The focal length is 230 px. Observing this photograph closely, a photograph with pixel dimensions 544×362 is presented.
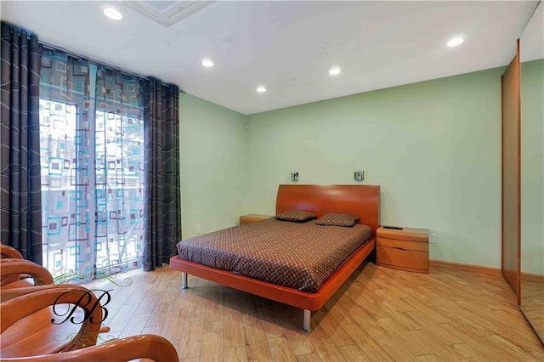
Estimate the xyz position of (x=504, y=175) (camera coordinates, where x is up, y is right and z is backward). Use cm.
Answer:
(7, 280, -277)

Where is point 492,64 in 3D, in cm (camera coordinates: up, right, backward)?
(141, 267, -278)

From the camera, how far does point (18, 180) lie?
84.0 inches

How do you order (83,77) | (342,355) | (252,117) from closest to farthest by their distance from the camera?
(342,355) → (83,77) → (252,117)

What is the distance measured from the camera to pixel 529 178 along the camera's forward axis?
2113 mm

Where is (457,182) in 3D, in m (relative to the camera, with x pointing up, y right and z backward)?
(-0.02, 2.49, -3.09)

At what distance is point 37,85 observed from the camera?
228 cm

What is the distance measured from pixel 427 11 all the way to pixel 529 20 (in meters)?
0.95

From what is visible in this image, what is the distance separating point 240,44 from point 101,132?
6.55ft

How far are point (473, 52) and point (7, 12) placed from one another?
450 centimetres

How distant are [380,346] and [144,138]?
348 centimetres

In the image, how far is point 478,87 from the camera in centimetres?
298

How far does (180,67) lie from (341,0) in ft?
6.61

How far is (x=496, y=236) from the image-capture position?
9.44 feet

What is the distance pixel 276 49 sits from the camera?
247 cm

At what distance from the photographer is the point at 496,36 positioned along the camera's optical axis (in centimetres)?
223

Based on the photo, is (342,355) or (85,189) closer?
(342,355)

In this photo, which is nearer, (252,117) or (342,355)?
(342,355)

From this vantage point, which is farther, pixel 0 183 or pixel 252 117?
pixel 252 117

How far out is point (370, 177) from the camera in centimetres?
369

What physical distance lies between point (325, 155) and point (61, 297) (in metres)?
3.77

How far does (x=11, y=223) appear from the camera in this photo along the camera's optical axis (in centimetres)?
211

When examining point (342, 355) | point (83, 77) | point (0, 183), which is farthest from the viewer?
point (83, 77)
